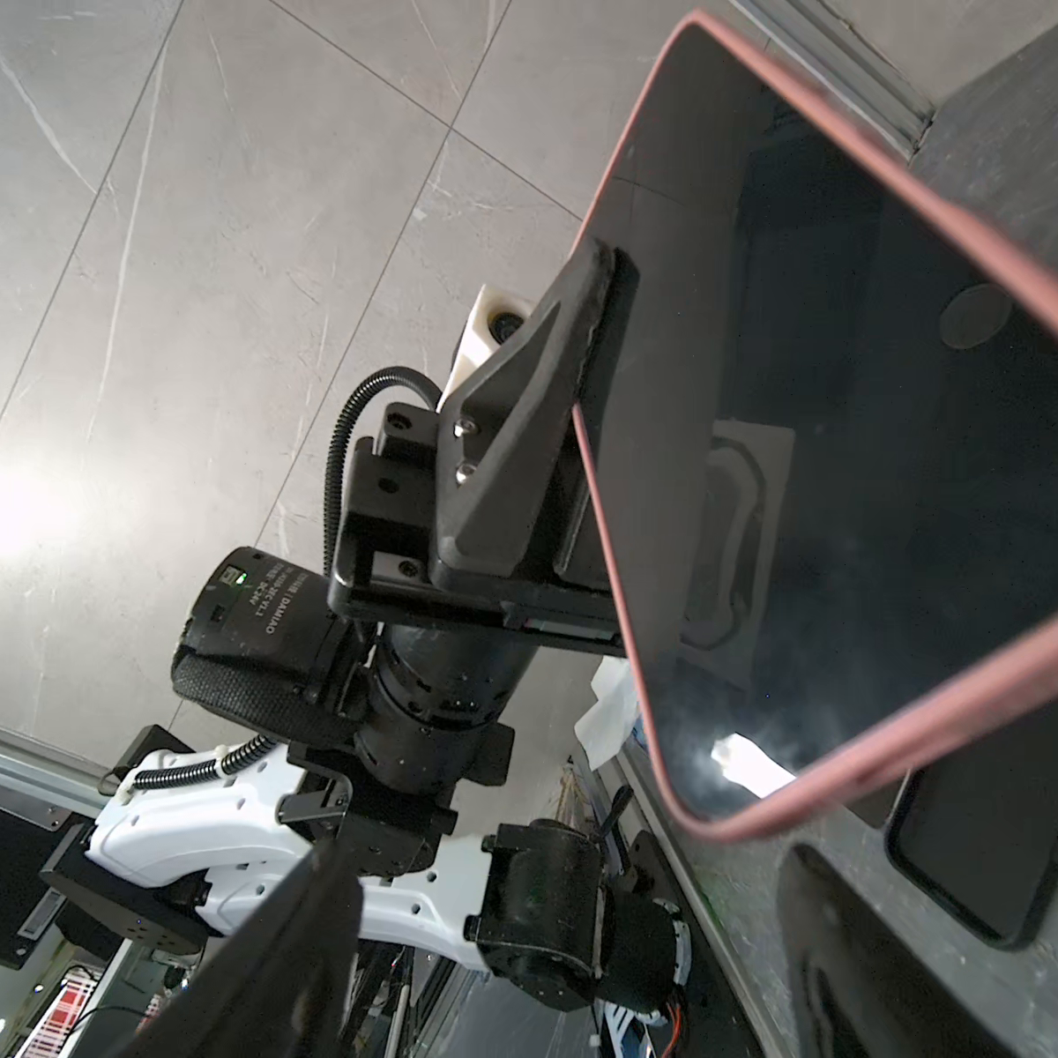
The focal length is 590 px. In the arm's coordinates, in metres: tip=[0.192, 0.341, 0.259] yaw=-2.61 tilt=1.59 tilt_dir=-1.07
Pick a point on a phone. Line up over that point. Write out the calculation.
Phone: at (921, 501)
Where the gripper would land: right of the image
Offset right in the image ≈ 0.073 m (as if seen from straight overhead; perspective puts the point's pixel left of the landing spot)
Offset up in the image ≈ -0.010 m
Image right, in the arm's axes = (cos(yaw), sin(yaw)) = (cos(-2.61), sin(-2.61)) = (-0.862, -0.507)
Image up, in the arm's axes = (-sin(yaw), cos(yaw)) = (0.507, -0.862)
Move = offset right · image right + offset up · image up = 0.073 · (-0.862, -0.507) + (-0.010) · (0.507, -0.862) = (-0.068, -0.028) m
New position = tip + move = (0.192, 0.341) + (-0.068, -0.028) = (0.124, 0.313) m
Distance to move = √((-0.068)² + (-0.028)²) = 0.074 m
Lined up to begin with (within 0.02 m)? 0.074 ≥ 0.02, so no
